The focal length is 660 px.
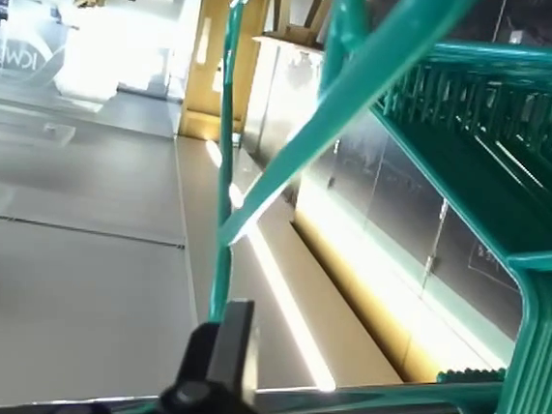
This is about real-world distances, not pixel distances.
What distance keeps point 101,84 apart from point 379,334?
498.1 cm

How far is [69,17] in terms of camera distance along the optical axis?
7.359 meters

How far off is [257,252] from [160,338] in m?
1.783

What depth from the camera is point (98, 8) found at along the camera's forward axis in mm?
7475

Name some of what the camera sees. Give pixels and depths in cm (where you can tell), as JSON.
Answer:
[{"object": "single hanger", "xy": [361, 92]}, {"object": "rail", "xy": [370, 399], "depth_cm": 36.5}]

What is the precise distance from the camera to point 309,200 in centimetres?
589.6

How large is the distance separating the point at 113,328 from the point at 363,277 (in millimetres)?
1797

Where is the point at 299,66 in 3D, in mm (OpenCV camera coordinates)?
(238, -1395, 6664)

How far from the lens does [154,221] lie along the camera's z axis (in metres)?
5.196

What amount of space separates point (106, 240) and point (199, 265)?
66.8cm

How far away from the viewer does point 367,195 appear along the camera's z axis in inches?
180.24

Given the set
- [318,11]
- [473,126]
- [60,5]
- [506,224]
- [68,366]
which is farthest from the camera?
[60,5]

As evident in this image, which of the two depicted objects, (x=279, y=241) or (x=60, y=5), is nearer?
(x=279, y=241)

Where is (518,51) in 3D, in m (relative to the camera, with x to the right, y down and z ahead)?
(0.139, -0.089, 0.378)

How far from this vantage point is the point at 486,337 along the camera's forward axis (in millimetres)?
2940

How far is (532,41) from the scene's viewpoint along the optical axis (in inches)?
105.43

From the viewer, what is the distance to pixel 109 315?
3.487m

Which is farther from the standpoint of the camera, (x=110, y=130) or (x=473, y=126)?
(x=110, y=130)
